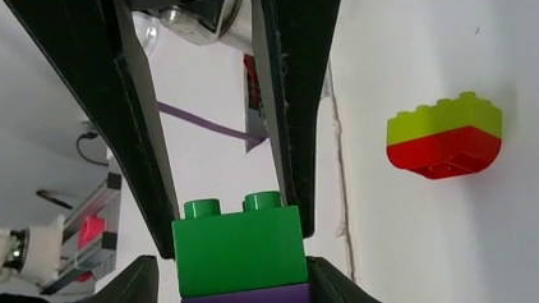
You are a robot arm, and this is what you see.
If the gripper must avoid moving toward the red block at (461, 151), should it shift left or right in the camera image?
Answer:
left
Which would be the incorrect pick if the instruction was 'take the one on the left in this view', the green lego at (248, 249) or the red block at (461, 151)?
Answer:
the red block
If the photo were rotated 90 degrees clockwise, which would be further left: the red block at (461, 151) or the green lego at (248, 249)?
Answer:
the green lego
If the picture were flipped upside down, would the green lego at (248, 249) be above the red block at (461, 151)?
Answer:
yes
